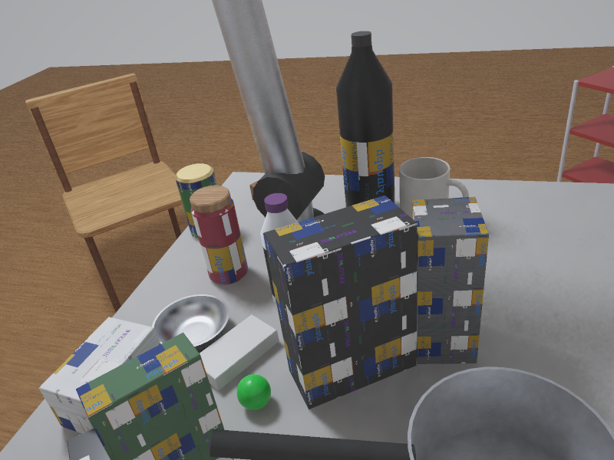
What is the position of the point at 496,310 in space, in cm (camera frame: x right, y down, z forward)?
(25.4, 10.8, 69.6)

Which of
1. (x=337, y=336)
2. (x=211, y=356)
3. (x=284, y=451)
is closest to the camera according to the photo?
(x=284, y=451)

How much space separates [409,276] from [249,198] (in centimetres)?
54.2

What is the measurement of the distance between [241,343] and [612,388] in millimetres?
435

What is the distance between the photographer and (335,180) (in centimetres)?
105.3

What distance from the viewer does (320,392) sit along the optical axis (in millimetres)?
588

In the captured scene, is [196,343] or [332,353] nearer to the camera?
[332,353]

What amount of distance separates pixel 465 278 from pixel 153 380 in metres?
0.331

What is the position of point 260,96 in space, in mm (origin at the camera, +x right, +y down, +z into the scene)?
(-65, -189, 729)

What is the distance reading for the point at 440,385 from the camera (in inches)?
19.36

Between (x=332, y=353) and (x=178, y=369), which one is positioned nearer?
(x=178, y=369)

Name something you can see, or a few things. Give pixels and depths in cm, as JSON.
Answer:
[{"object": "bottle", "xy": [365, 124], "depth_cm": 80.3}, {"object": "box", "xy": [346, 297], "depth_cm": 53.1}, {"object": "ball", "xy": [253, 392], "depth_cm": 58.2}]

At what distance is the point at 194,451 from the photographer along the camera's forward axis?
49.2 cm

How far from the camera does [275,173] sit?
0.789 meters

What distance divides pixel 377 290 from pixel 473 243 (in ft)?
0.357

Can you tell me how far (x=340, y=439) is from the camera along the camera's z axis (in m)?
0.443

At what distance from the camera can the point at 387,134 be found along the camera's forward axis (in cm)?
82.7

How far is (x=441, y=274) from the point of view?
55.4cm
